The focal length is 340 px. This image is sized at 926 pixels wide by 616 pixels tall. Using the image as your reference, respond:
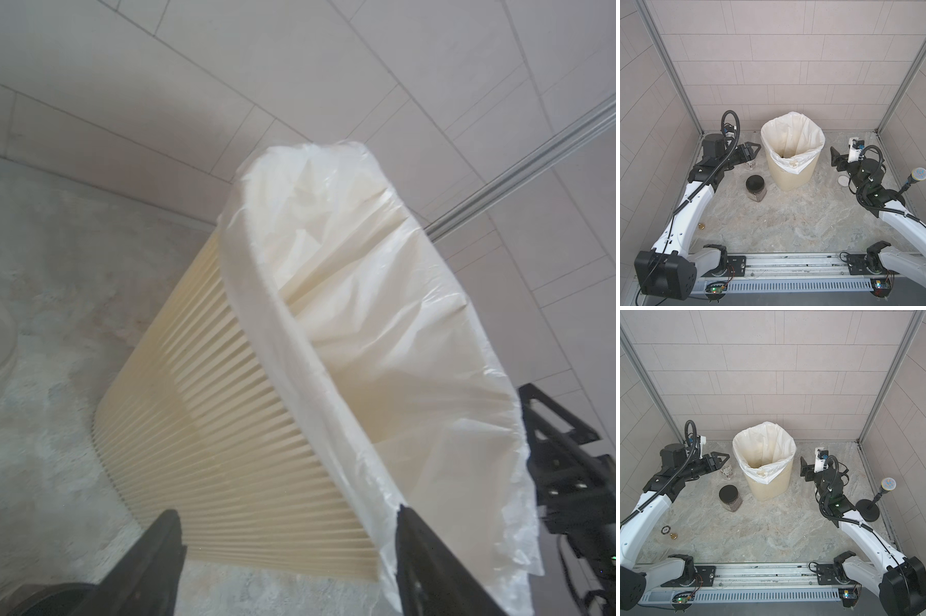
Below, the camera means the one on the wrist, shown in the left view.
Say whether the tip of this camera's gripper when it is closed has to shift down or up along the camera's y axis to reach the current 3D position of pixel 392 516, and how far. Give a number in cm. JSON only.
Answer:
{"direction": "down", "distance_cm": 2.0}

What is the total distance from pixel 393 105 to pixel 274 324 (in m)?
0.51

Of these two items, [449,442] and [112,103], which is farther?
[112,103]

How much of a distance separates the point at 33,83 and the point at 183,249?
233 mm

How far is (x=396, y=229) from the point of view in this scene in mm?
331

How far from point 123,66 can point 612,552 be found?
651mm

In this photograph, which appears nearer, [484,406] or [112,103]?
[484,406]

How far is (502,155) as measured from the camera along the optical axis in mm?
709

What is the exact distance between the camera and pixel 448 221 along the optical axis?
84.3 centimetres

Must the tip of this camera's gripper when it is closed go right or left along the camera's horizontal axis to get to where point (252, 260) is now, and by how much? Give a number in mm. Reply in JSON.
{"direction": "left", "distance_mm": 19}

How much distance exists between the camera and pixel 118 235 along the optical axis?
1.470 ft

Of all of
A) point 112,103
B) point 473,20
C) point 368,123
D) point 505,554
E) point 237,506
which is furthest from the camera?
point 368,123

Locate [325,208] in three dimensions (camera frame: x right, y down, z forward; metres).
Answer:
(0.013, -0.071, 0.272)

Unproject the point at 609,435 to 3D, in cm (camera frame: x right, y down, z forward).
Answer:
(54.8, 21.9, 64.6)

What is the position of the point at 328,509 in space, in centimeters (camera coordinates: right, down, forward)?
(1.0, 9.4, 16.8)

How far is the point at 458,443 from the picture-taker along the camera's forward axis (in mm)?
261

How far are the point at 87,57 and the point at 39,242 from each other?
19.3 centimetres

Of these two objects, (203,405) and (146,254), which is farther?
(146,254)

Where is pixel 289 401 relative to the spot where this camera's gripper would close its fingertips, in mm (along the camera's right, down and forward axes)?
(-3, -20, 42)

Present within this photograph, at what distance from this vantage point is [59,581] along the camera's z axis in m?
0.26

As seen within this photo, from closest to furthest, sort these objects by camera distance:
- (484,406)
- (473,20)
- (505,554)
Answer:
(505,554) < (484,406) < (473,20)

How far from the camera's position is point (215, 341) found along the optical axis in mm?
177

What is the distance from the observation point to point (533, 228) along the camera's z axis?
0.75 m

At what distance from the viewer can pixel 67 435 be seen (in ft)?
1.01

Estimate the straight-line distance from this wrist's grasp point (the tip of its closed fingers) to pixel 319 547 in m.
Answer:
0.12

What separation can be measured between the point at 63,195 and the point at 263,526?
1.423ft

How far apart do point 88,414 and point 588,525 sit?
1.541 ft
